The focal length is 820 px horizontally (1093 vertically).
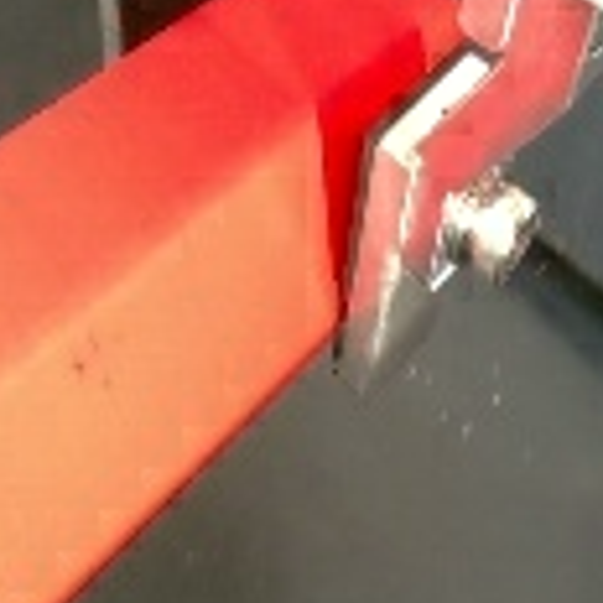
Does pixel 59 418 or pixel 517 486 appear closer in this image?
pixel 59 418

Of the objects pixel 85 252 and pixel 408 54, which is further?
pixel 408 54

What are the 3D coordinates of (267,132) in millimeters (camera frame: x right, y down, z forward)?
(-5, -18, 121)

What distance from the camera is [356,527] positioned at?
21.1 cm

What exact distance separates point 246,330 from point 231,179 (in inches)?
0.67

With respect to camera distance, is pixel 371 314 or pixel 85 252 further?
pixel 371 314

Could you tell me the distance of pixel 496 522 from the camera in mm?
218

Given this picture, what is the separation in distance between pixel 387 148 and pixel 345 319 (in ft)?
0.09

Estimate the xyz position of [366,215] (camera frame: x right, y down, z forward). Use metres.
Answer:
(0.009, -0.009, 0.122)

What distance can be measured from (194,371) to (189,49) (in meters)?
0.04

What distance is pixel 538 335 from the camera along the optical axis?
0.25m

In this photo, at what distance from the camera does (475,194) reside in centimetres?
11.9

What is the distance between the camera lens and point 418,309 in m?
0.13

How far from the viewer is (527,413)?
0.778 ft

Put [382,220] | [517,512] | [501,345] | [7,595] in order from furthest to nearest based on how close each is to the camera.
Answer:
[501,345] > [517,512] > [382,220] > [7,595]

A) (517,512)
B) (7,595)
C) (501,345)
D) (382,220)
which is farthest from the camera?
(501,345)

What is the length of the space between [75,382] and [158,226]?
1.9 cm

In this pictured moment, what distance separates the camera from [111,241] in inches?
4.16

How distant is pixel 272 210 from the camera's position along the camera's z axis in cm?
12.0

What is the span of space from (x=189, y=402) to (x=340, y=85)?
4.4cm

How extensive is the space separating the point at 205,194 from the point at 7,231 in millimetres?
27

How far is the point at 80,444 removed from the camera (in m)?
0.10

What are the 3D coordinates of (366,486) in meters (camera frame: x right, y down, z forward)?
(0.017, 0.037, 0.218)
